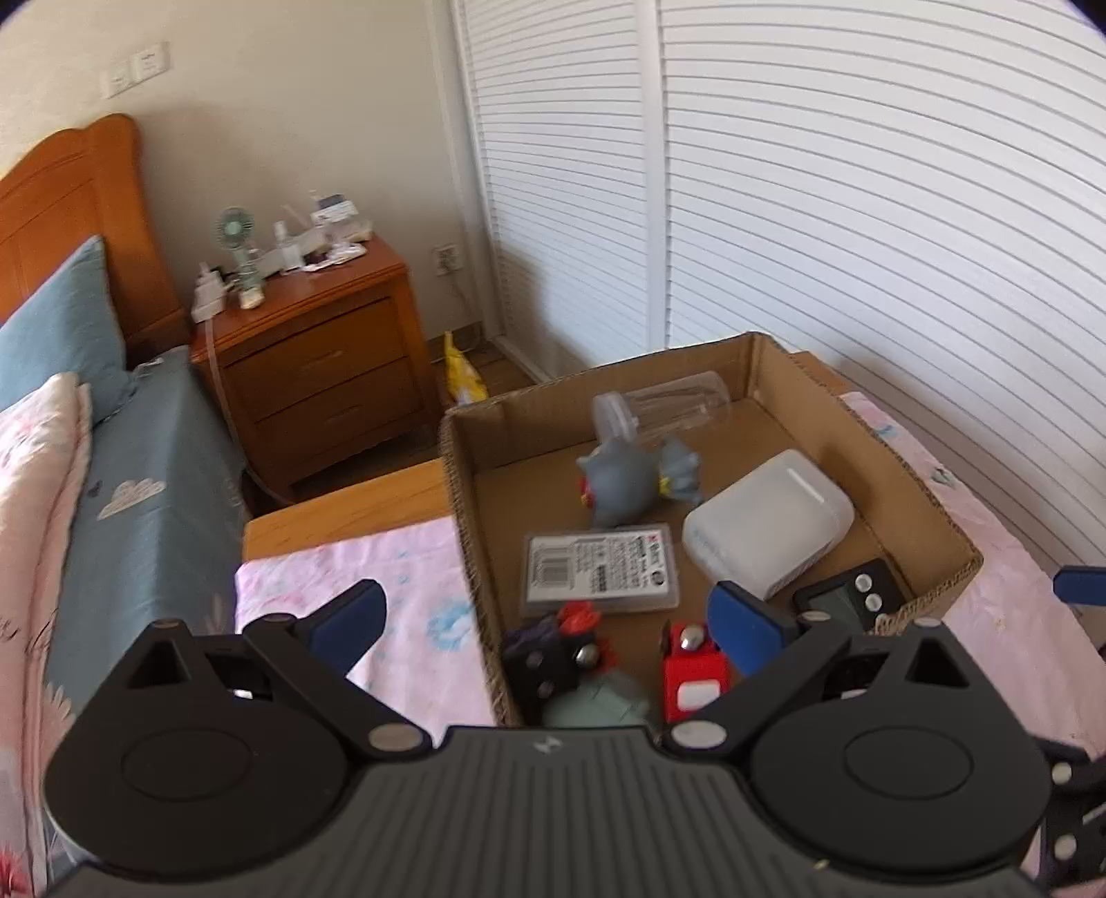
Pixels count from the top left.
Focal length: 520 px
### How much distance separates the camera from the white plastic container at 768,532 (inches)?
Approximately 10.0 inches.

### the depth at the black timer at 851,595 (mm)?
Close to 250 millimetres.

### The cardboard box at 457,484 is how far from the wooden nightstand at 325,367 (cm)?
Best guess: 83.2 centimetres.

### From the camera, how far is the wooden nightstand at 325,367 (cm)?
Somewhere near 98.6 centimetres.

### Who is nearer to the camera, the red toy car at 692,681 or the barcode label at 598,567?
The red toy car, by the look of it.

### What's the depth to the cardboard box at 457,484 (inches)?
Depth: 11.5 inches.

